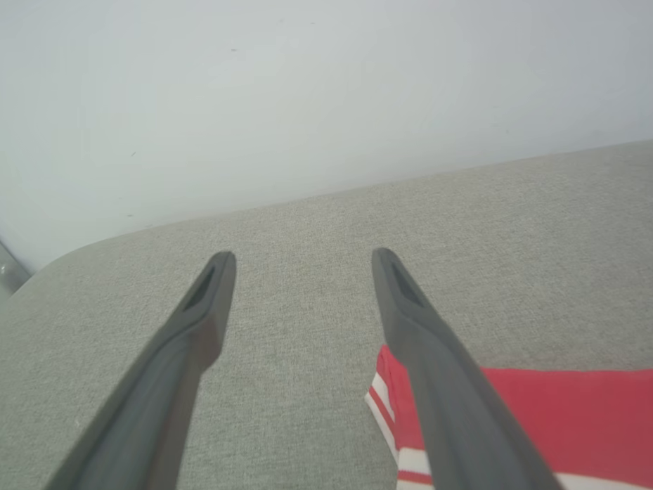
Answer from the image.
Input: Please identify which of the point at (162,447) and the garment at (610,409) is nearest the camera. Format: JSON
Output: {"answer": "point at (162,447)"}
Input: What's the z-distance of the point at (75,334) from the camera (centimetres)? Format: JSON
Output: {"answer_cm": 29.3}
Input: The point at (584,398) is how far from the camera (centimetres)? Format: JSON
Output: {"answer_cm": 17.6}
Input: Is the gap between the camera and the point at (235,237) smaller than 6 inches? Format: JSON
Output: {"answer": false}
